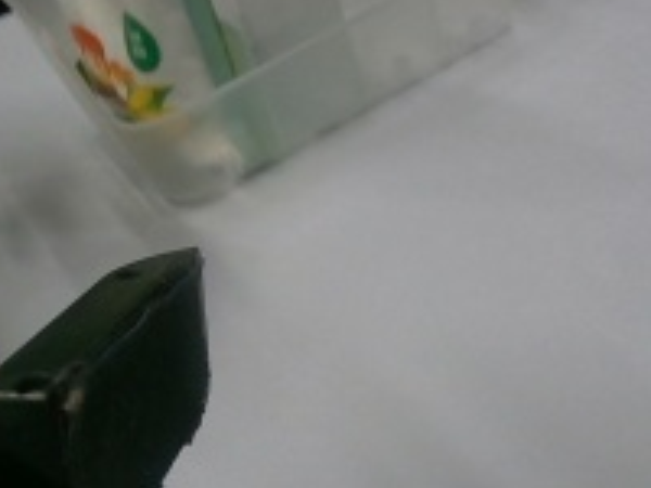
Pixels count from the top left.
> Can the camera see the box right now? Answer yes or no.
yes
> From the camera, how far is the surface at [21, 180]? Reply in plain English.
The surface at [21, 180] sits about 40.5 cm away.
> Which lies at a shorter distance from the camera: the surface at [161, 444] or the surface at [581, 252]? Reply in plain English.
The surface at [161, 444], it seems.
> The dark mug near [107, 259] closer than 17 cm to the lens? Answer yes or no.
I'd need a view that shows the dark mug, and this one doesn't.
